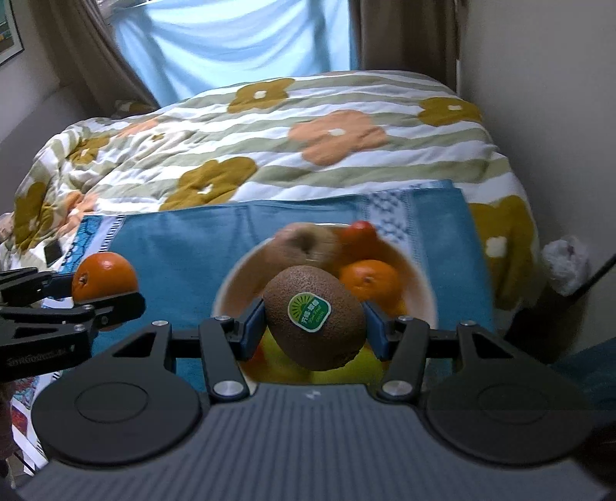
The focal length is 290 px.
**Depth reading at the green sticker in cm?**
12.2 centimetres

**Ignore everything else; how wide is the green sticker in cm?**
1.9 centimetres

